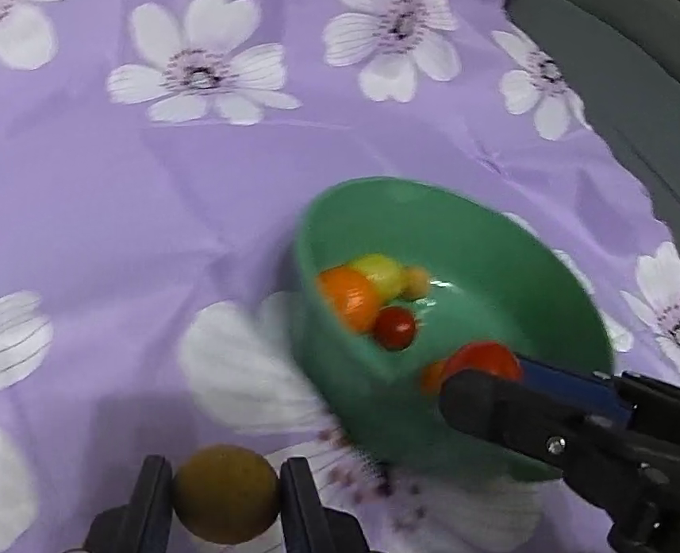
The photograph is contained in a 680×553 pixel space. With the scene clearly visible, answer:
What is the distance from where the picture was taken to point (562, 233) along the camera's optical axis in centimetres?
59.5

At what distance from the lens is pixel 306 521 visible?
87 mm

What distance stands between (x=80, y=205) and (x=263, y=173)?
6.38 inches

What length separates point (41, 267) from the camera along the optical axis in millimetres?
257

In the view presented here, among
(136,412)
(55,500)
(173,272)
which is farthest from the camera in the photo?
(173,272)

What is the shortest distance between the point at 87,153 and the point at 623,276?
655 mm

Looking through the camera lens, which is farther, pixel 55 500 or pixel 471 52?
pixel 471 52

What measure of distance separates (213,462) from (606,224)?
2.175ft

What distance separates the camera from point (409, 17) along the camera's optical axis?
0.64 meters

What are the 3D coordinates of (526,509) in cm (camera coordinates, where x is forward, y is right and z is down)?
(24.8, 11.6, 12.8)

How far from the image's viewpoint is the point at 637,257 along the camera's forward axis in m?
0.60

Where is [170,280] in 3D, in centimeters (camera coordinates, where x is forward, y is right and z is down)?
(25.5, -9.2, 0.1)

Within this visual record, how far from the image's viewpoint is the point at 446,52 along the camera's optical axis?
68.3cm

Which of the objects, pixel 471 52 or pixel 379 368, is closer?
pixel 379 368

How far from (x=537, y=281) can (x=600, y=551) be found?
18.6 centimetres

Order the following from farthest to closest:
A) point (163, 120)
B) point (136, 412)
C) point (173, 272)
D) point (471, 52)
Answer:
point (471, 52) > point (163, 120) > point (173, 272) > point (136, 412)

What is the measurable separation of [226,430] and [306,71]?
55.3cm

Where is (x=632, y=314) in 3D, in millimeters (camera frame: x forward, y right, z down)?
(526, 369, 30)

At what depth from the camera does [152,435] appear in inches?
8.05

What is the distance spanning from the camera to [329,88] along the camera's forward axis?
64.7cm

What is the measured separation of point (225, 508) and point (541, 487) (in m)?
0.23

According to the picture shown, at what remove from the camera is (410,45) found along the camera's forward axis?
669 millimetres

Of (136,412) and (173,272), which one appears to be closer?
(136,412)
